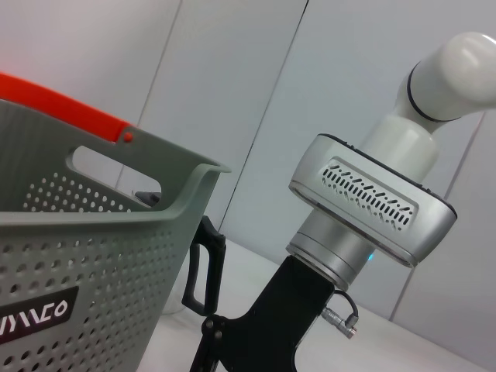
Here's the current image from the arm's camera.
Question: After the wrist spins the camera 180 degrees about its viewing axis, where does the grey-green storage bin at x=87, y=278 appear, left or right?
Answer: right

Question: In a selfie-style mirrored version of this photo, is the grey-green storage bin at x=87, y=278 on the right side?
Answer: yes

